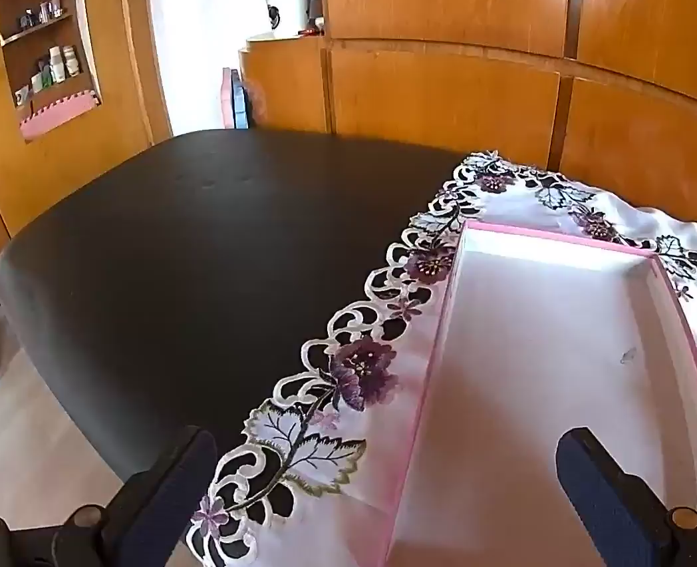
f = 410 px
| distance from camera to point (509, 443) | 0.213 m |
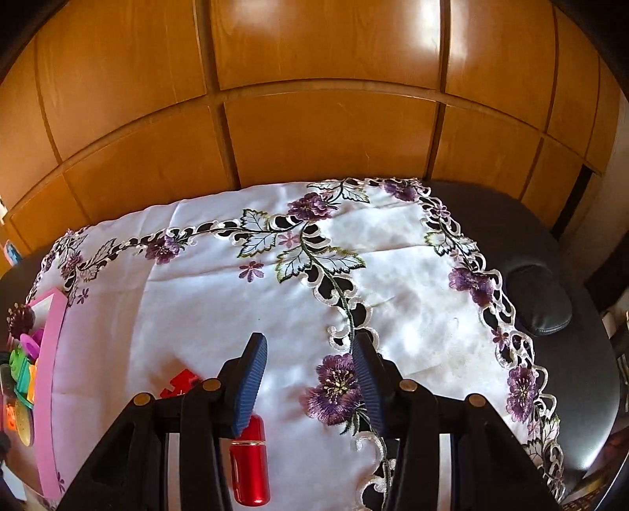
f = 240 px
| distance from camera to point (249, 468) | 0.118 m |
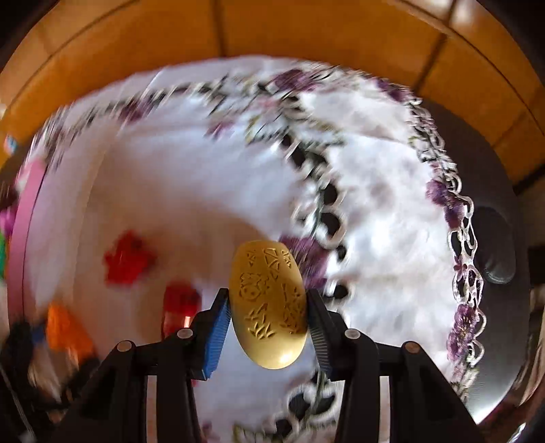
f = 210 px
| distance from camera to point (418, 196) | 0.164 m |
